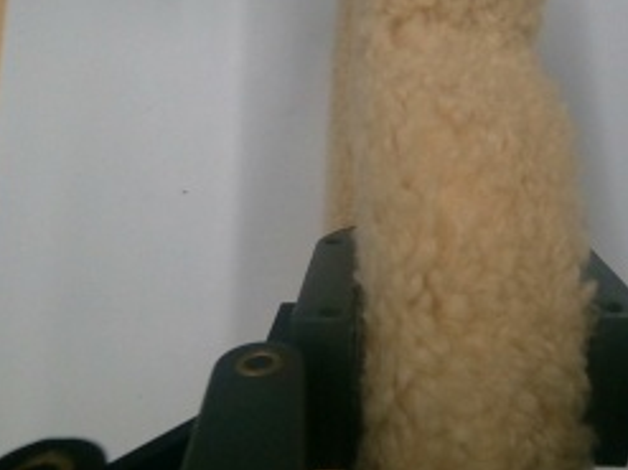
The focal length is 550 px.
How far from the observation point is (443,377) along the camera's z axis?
0.073 meters

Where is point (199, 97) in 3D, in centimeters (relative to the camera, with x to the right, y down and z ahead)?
(-4.3, -5.3, 22.1)

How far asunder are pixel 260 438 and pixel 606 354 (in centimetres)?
4.7

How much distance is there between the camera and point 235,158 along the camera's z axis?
0.700 feet

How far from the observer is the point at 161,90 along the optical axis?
0.223 m

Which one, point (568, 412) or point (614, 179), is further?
point (614, 179)

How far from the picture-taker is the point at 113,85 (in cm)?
22.7

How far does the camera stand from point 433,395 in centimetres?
7.3

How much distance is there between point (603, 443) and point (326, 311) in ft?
0.143

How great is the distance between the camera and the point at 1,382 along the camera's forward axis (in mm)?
209

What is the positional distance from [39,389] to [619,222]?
0.213 m

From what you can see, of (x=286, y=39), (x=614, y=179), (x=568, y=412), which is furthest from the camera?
(x=286, y=39)

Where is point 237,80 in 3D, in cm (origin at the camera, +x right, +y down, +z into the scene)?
(-2.9, -6.0, 22.0)

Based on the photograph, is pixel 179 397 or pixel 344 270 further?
pixel 179 397

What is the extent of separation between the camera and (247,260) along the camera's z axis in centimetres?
20.5

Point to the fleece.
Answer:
[469,301]

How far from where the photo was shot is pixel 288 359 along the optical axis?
72 mm
